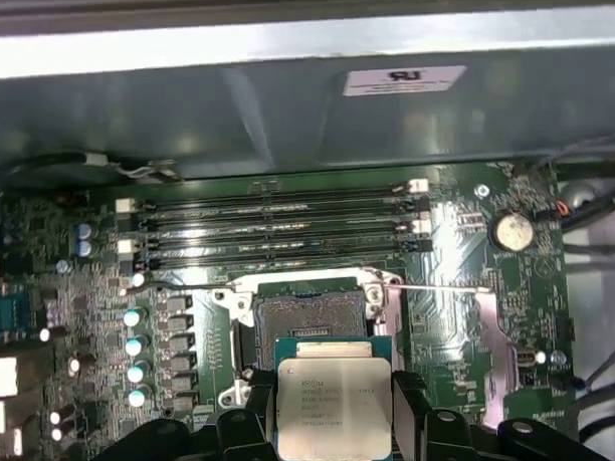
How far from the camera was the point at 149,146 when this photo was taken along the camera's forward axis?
6.25 inches

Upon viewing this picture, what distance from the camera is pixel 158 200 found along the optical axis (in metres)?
0.215

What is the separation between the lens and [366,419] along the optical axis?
0.486 feet

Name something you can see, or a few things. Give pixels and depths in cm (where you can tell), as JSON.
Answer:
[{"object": "thin lever wire", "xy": [442, 288]}, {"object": "socket", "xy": [310, 324], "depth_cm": 21.2}, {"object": "cpu", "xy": [334, 408], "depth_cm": 14.9}, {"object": "load plate", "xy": [492, 334], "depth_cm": 21.7}]

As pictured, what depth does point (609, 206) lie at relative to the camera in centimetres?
22.8

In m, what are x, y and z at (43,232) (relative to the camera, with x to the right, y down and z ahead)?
(-0.143, 0.001, 0.215)

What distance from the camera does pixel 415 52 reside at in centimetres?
6.9

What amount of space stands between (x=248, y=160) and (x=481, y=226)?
0.132 meters

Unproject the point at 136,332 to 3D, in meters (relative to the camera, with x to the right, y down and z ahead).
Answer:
(-0.092, 0.055, 0.213)

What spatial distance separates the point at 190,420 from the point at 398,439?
125 millimetres

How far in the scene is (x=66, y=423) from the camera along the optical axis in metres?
0.202

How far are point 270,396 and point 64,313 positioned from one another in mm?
140

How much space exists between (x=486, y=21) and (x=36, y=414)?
0.256m

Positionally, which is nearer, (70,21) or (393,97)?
(70,21)

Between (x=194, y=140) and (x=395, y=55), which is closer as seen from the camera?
(x=395, y=55)

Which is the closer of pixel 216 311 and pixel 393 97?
pixel 393 97

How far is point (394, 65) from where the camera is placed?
98 mm

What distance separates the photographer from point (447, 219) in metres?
0.219
